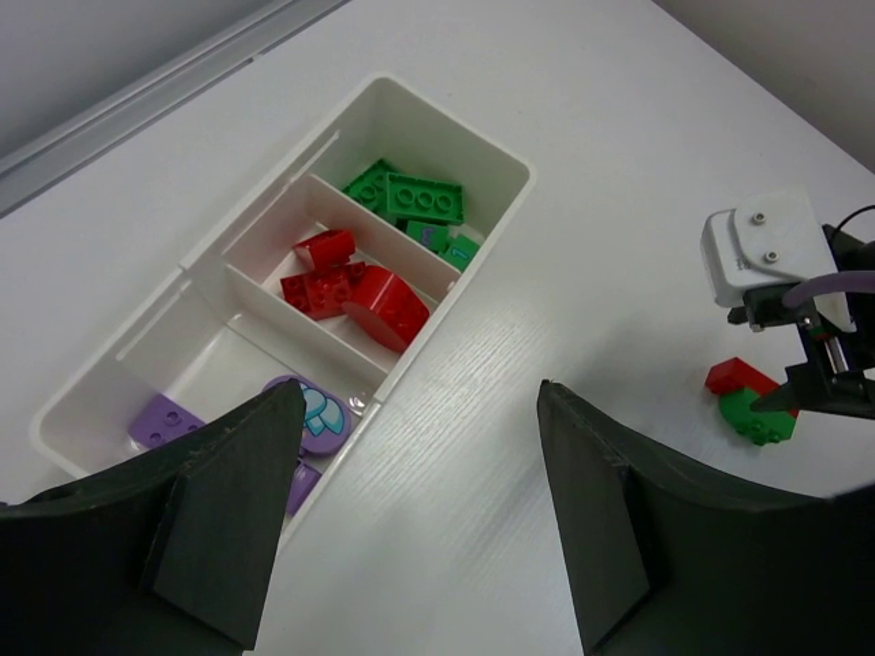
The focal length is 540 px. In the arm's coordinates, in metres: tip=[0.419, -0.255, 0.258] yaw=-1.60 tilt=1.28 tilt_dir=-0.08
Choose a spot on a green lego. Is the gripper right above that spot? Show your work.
Green lego: at (760, 427)
Spot straight below the gripper: (382, 492)
Offset right in the image: about 0.289 m
Offset up in the image: about 0.046 m
Image right, in the arm's axes = (cos(yaw), sin(yaw)) = (cos(-1.60), sin(-1.60)) = (-0.029, -1.000)
Image up, in the arm's axes = (-sin(yaw), cos(yaw)) = (1.000, -0.029)
Move = offset right * image right + offset up * image up = 0.289 * (-0.029, -1.000) + 0.046 * (1.000, -0.029) = (0.038, -0.290) m
New position = tip + move = (0.419, -0.255) + (0.038, -0.290) = (0.457, -0.545) m
Distance to move = sqrt(0.038^2 + (-0.290)^2) = 0.292 m
Lined up (within 0.02 m)? 0.292 >= 0.02, so no
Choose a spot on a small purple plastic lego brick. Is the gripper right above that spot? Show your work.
Small purple plastic lego brick: at (162, 422)
Spot straight below the gripper: (382, 492)
Offset right in the image: about -0.143 m
Offset up in the image: about 0.039 m
Image right, in the arm's axes = (cos(yaw), sin(yaw)) = (cos(-1.60), sin(-1.60)) = (-0.029, -1.000)
Image up, in the arm's axes = (-sin(yaw), cos(yaw)) = (1.000, -0.029)
Move = offset right * image right + offset up * image up = -0.143 * (-0.029, -1.000) + 0.039 * (1.000, -0.029) = (0.043, 0.142) m
New position = tip + move = (0.419, -0.255) + (0.043, 0.142) = (0.462, -0.113) m
Distance to move = sqrt(0.043^2 + 0.142^2) = 0.148 m
Lined up (within 0.02 m)? 0.148 >= 0.02, so no
